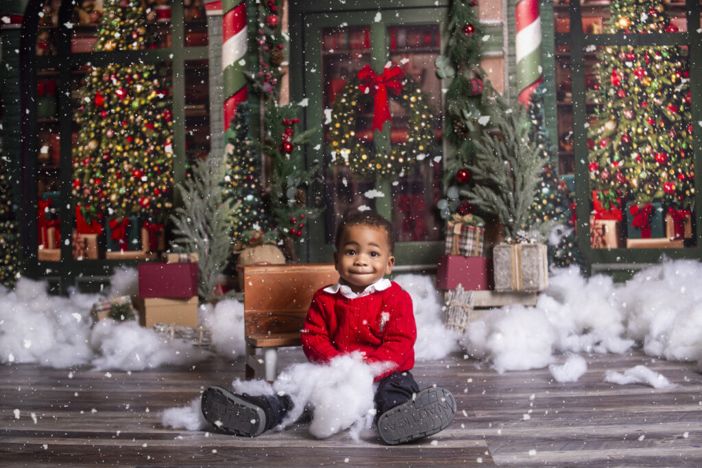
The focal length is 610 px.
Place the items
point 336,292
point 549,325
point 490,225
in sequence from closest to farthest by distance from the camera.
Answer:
point 336,292 → point 549,325 → point 490,225

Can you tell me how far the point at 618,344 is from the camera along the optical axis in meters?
4.16

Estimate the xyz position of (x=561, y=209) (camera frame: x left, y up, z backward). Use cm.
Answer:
(-181, 21, -523)

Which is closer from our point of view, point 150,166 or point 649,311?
point 649,311

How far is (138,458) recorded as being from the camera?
2.22 m

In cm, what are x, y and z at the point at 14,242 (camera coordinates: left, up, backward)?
(313, -8, -562)

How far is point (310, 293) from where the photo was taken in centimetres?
316

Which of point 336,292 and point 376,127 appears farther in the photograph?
point 376,127

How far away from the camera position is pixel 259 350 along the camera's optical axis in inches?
117

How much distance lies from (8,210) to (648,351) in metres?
5.51

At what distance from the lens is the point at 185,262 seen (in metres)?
4.66

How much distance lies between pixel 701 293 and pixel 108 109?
17.4 ft

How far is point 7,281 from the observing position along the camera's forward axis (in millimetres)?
5555

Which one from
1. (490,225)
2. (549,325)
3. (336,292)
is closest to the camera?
(336,292)

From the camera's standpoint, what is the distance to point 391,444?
233 cm

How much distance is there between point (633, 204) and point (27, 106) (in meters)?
5.83

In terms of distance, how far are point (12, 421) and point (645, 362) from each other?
3532mm

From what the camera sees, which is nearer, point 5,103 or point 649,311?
point 649,311

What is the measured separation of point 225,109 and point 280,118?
0.60 metres

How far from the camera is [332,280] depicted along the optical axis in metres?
3.17

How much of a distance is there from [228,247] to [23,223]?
7.31 ft

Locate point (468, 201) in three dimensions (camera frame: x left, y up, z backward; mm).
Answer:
(-991, 277, -5102)

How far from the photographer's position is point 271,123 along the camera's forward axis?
5.32 metres
